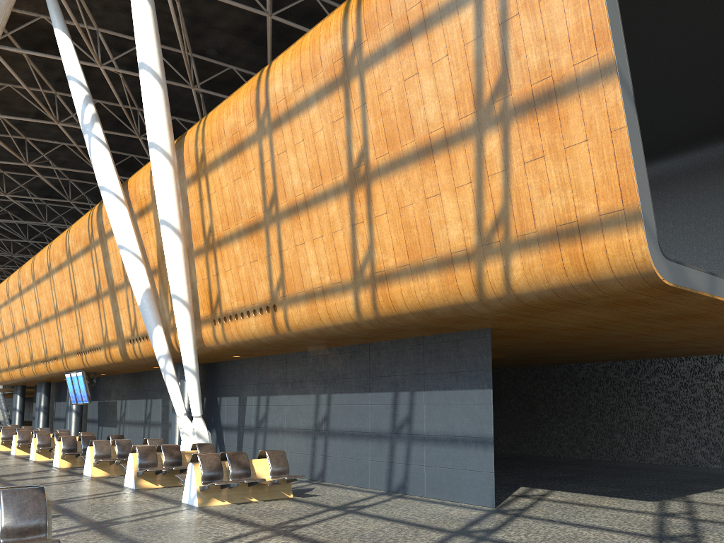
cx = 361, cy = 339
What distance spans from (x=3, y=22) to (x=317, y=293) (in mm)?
17635

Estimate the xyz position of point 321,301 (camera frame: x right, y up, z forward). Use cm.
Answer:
(-74, 69, 1140)

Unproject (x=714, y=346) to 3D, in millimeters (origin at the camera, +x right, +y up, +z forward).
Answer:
(7817, -153, 13825)

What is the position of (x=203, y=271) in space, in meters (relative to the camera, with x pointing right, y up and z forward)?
(-3.71, 1.58, 14.65)

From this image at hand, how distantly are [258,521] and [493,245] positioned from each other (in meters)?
5.18

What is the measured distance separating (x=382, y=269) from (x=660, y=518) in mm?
5697

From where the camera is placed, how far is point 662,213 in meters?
17.7

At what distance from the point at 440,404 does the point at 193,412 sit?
271 inches

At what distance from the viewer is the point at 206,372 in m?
19.1

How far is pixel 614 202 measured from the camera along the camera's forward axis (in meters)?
6.97

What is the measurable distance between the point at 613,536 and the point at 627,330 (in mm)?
4269

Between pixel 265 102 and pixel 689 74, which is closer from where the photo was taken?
pixel 265 102

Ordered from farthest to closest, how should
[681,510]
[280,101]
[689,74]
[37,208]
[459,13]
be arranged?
[37,208], [689,74], [280,101], [681,510], [459,13]

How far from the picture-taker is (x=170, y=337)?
16.7m

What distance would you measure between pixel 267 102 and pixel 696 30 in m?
7.90

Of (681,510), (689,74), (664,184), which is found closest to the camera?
(681,510)

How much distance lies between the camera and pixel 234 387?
17.7m

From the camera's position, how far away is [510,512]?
10001 mm

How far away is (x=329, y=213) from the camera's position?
1078cm

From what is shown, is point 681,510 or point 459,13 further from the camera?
point 681,510

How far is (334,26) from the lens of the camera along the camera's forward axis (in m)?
9.95

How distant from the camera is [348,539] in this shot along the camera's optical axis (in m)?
7.93
